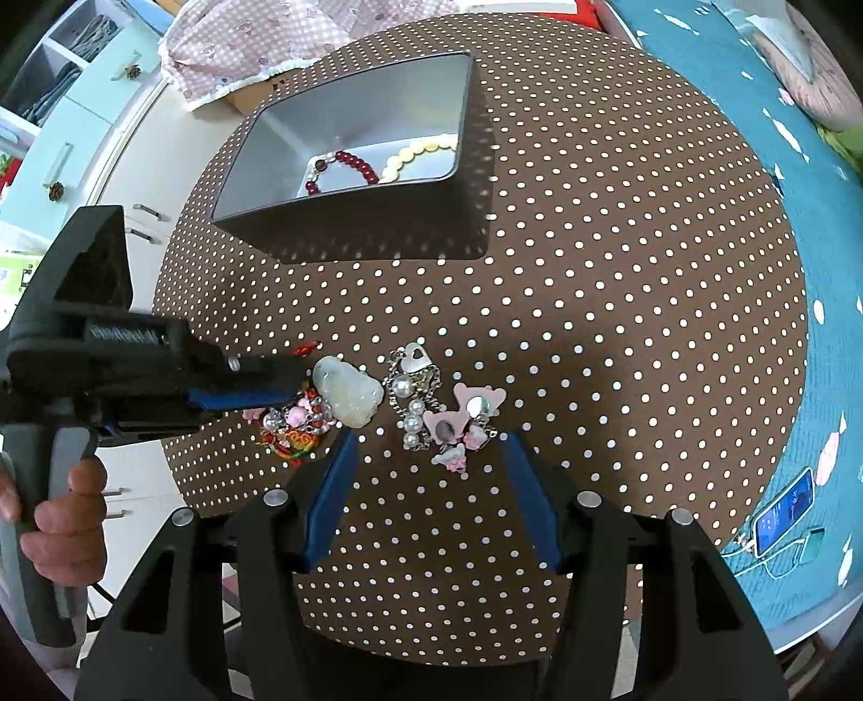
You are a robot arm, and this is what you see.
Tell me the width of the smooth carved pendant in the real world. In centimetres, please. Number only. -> 2.7
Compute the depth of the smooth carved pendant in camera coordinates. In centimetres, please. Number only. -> 16.5
